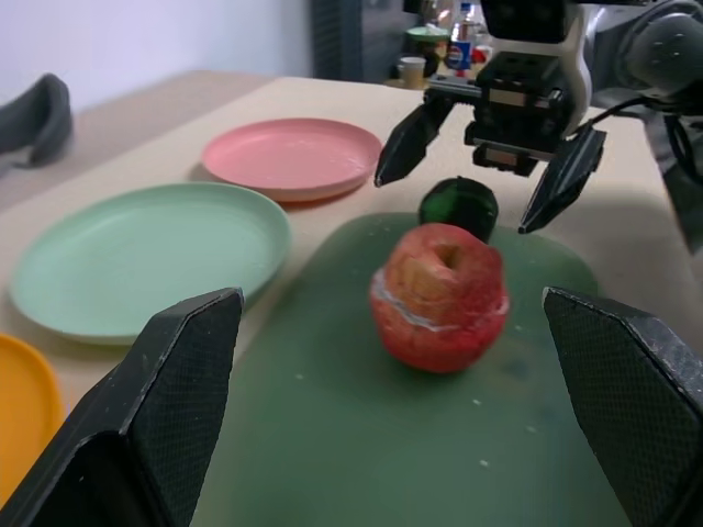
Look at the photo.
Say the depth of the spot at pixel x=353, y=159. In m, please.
0.479
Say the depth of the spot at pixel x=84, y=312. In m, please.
0.290
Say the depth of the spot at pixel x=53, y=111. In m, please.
0.495
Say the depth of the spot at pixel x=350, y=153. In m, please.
0.490
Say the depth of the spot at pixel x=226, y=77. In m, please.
0.797
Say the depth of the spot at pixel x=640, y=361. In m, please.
0.067
